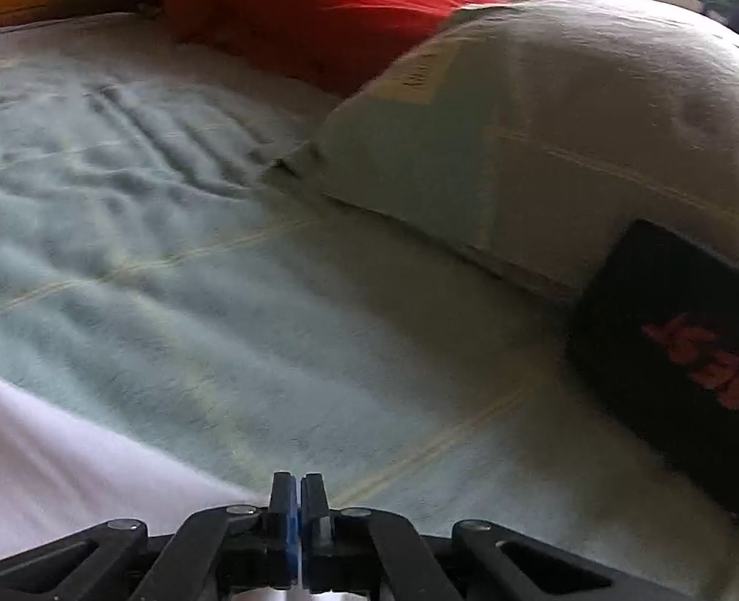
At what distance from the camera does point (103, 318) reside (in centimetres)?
22.3

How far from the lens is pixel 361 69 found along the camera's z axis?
52.3cm

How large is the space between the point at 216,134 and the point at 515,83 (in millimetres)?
230

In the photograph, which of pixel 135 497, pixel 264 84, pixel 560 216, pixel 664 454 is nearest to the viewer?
pixel 135 497

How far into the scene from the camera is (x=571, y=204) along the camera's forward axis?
0.939 ft

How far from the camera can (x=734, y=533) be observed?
0.198 meters

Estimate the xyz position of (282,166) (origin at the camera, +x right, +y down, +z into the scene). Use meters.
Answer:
(-0.061, -0.097, 0.380)

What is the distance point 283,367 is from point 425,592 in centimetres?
16.7

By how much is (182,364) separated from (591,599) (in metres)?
0.187

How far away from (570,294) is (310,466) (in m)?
0.177

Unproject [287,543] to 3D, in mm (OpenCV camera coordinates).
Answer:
(-14, 42, 87)

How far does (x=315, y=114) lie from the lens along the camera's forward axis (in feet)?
1.582

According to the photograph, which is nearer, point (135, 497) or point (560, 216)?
point (135, 497)

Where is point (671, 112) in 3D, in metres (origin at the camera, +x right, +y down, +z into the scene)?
(0.187, -0.118, 0.283)

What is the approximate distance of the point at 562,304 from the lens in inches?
11.69

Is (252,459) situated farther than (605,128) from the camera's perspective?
No

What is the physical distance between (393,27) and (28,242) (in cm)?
40.8

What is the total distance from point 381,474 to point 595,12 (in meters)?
0.420

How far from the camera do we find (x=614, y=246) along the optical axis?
0.257 metres

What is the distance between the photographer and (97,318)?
0.222 meters

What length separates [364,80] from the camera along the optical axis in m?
0.525

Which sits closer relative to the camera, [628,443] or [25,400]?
[25,400]

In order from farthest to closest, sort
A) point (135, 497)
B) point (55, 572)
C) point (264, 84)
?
point (264, 84) → point (135, 497) → point (55, 572)
